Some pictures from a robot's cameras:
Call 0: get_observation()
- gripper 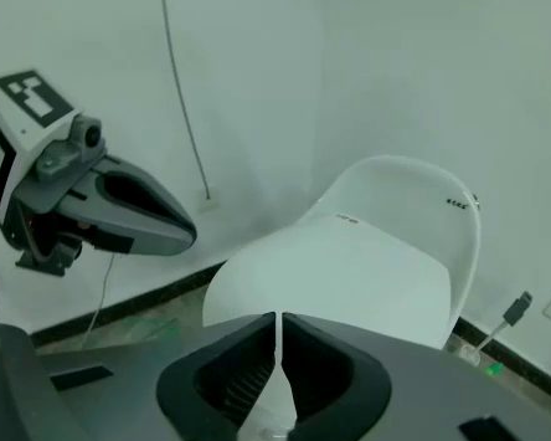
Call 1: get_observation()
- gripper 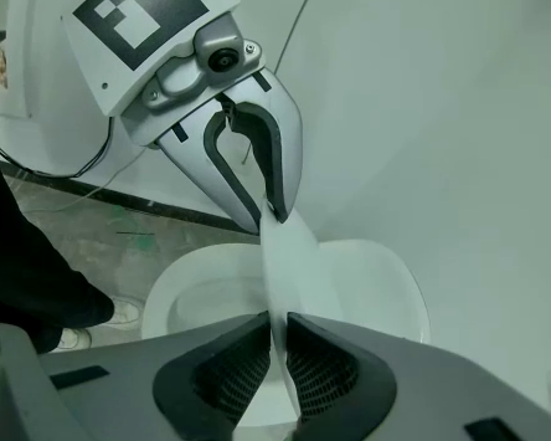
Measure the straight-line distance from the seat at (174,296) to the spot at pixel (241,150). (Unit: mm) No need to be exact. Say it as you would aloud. five hundred sixteen millimetres
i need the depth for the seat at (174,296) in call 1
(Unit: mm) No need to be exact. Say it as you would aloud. two hundred ninety-six millimetres
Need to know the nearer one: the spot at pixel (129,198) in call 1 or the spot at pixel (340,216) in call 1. the spot at pixel (129,198) in call 1
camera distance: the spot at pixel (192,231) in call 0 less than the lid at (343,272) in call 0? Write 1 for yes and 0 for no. 1
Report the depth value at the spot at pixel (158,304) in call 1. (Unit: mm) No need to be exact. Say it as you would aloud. two hundred sixty-eight millimetres
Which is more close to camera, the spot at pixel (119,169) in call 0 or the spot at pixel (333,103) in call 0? the spot at pixel (119,169) in call 0
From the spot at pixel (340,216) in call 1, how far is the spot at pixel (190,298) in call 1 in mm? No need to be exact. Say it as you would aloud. eight hundred fifty-nine millimetres
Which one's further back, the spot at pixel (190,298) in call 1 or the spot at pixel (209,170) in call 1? the spot at pixel (190,298) in call 1
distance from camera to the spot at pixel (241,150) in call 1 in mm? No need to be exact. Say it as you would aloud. six hundred forty-one millimetres
